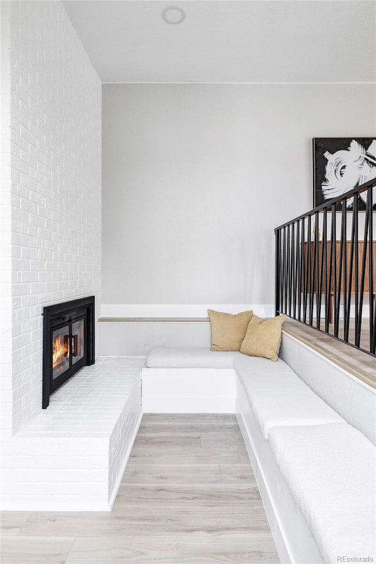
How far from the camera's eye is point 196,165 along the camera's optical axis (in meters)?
3.90

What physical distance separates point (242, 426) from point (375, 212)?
266 centimetres

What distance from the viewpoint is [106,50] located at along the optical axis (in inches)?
129

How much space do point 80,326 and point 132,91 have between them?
251 cm

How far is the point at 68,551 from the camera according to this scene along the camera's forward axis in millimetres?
1597

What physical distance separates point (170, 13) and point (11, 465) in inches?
126

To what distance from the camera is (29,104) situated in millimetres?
2115

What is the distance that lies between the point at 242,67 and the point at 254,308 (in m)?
2.38

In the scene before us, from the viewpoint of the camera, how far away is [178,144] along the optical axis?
3.90 meters

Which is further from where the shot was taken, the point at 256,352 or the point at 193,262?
the point at 193,262

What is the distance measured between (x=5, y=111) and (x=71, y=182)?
3.28 feet

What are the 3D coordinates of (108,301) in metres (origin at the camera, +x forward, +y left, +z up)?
(3.92, 0.84, -0.20)

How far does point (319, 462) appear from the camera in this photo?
1.40 metres

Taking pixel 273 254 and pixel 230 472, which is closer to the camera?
pixel 230 472

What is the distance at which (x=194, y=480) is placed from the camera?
7.00 ft

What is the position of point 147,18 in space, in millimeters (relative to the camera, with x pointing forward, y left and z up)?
(2832, 314, 2029)

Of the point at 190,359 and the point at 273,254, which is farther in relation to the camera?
the point at 273,254

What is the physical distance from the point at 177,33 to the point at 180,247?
1.90 meters

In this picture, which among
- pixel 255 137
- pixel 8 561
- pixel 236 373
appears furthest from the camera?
pixel 255 137

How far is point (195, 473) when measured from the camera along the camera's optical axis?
2.20 meters

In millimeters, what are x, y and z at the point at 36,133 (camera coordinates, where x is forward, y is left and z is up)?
(2207, 911, 894)

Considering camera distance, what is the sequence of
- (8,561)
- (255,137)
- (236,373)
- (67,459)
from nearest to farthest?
(8,561) < (67,459) < (236,373) < (255,137)

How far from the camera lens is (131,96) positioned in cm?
388
